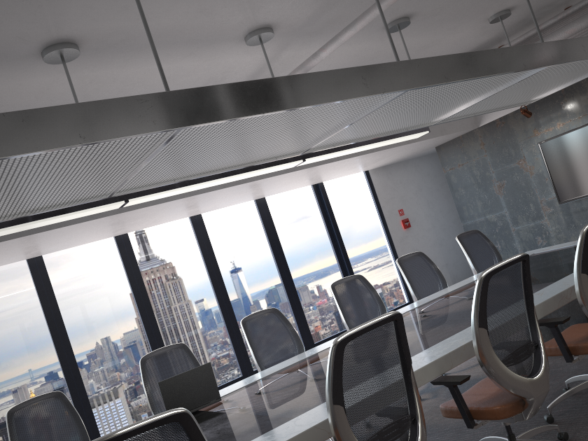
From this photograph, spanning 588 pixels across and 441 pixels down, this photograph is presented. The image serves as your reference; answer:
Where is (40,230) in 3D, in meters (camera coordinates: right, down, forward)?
(-2.48, 0.10, 6.12)

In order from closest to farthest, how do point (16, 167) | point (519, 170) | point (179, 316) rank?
point (16, 167)
point (179, 316)
point (519, 170)

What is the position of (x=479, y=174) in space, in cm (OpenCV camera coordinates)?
(303, -75, 1014)

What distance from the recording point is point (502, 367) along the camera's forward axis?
10.0 ft

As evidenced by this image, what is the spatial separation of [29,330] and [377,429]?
6170mm

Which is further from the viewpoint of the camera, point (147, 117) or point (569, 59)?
point (569, 59)

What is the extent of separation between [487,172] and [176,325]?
17.8 ft

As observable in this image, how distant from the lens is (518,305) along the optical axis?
10.8 ft

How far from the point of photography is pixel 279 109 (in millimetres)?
3415

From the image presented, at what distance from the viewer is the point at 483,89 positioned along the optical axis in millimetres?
5059

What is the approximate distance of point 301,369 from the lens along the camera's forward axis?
4343mm

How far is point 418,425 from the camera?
270 cm

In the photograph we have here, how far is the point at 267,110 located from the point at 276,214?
6554 millimetres

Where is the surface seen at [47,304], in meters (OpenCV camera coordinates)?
(-3.09, 1.05, 7.82)

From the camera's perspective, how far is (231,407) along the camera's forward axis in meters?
3.87

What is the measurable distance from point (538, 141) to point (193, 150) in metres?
6.88

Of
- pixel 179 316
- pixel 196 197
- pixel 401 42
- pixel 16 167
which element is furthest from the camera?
pixel 179 316

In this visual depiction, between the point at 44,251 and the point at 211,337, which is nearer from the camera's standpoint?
the point at 44,251

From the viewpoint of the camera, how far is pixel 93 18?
3.97 metres

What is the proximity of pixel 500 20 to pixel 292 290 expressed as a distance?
193 inches

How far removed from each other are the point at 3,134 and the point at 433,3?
4439 mm

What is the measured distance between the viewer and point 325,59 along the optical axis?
21.2 ft

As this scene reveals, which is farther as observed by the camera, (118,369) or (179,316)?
(179,316)
